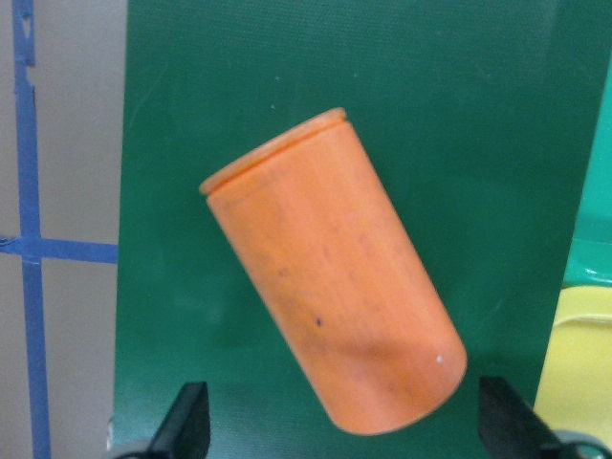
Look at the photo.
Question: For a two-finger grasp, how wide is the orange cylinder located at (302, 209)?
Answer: I'd estimate 0.047 metres.

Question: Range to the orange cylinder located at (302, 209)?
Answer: It's roughly 0.121 metres from the lens.

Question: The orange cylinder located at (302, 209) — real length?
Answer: My estimate is 0.091 metres.

